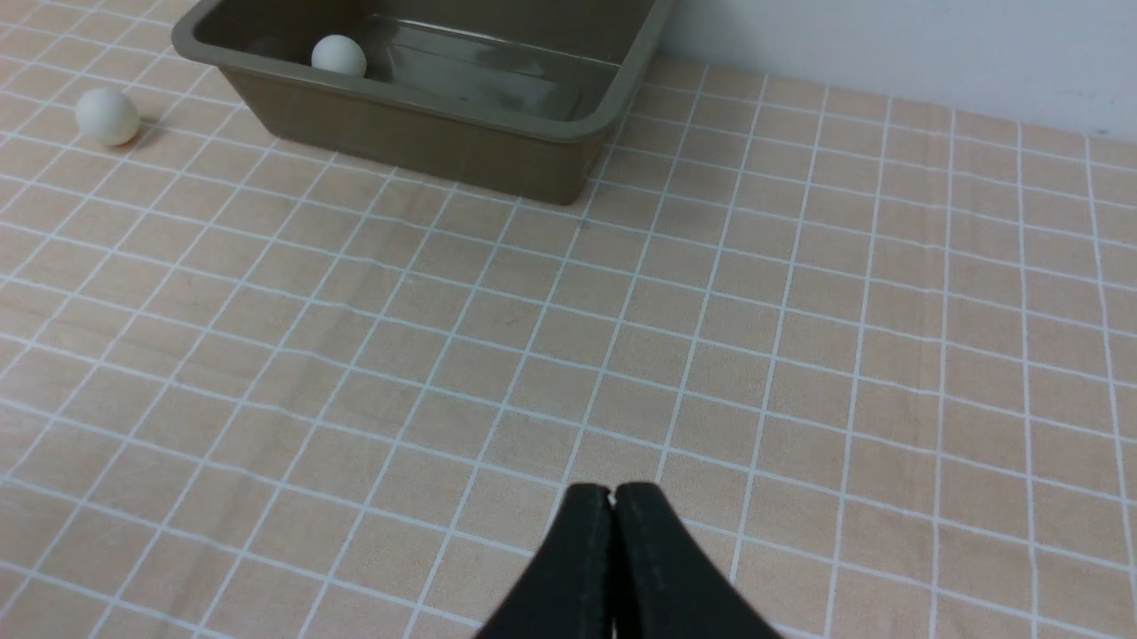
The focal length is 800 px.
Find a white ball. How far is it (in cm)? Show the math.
Pixel: (108, 121)
Edge pixels: (95, 139), (120, 92)
Size in the image = √((120 − 95)² + (139 − 92)²) = 53 px
Physical size ≈ 3.8 cm
Depth = focal length × physical size / size in the image = 800 × 3.8 / 53 = 57.4 cm
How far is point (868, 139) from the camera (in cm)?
60.7
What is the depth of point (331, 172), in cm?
58.4
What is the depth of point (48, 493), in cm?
43.1
